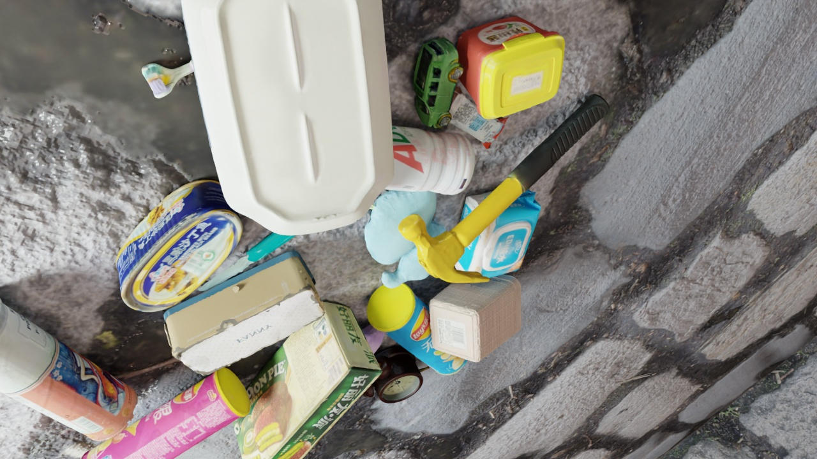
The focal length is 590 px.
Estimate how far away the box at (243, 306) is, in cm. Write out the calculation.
Edges: (172, 350), (314, 280)
True span parallel to the image plane: about 18.4 cm
Span in pixels = sqrt((314 - 172)^2 + (350 - 280)^2) = 158 px
Depth = focal length * true span / span in pixels = 590 * 18.4 / 158 = 68.7 cm
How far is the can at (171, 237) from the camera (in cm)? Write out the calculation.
Edges: (122, 300), (224, 198)
True span parallel to the image plane: about 14.4 cm
Span in pixels = sqrt((224 - 122)^2 + (300 - 198)^2) = 144 px
Depth = focal length * true span / span in pixels = 590 * 14.4 / 144 = 59.0 cm
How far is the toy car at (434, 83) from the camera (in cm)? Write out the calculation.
Edges: (446, 38), (424, 125)
True span parallel to the image plane: about 9.0 cm
Span in pixels = sqrt((446 - 424)^2 + (125 - 38)^2) = 90 px
Depth = focal length * true span / span in pixels = 590 * 9.0 / 90 = 59.0 cm
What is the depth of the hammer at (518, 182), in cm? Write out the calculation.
Edges: (408, 239), (609, 106)
True span parallel to the image plane: about 28.7 cm
Span in pixels = sqrt((609 - 408)^2 + (239 - 106)^2) = 241 px
Depth = focal length * true span / span in pixels = 590 * 28.7 / 241 = 70.3 cm
